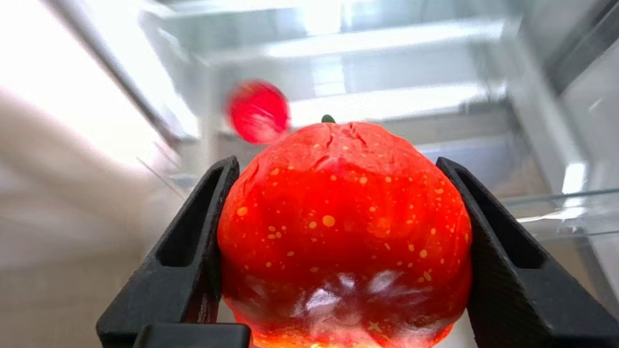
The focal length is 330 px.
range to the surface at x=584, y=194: 0.415 meters
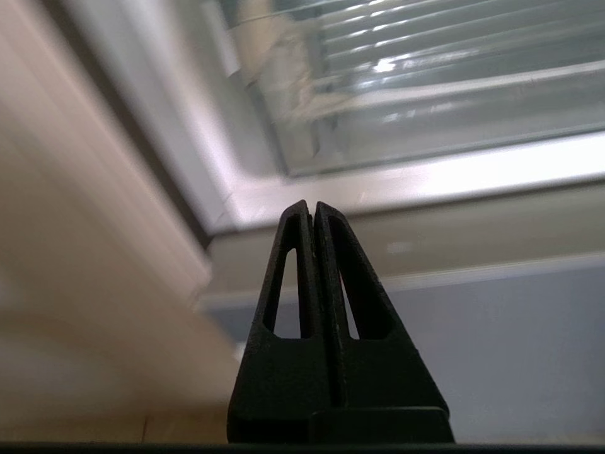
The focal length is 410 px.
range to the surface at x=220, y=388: 0.772 meters
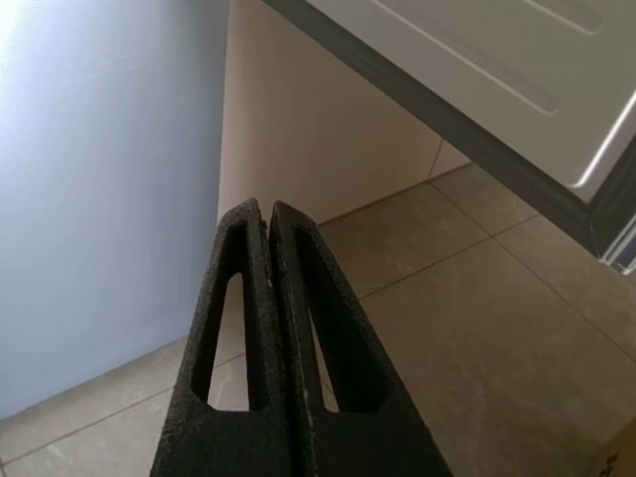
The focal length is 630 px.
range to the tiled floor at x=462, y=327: 1.388 meters
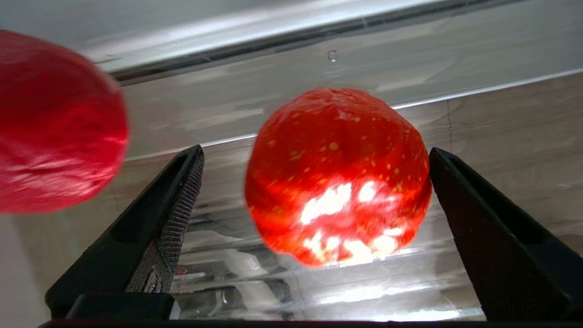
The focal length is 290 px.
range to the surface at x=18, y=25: 0.180 meters
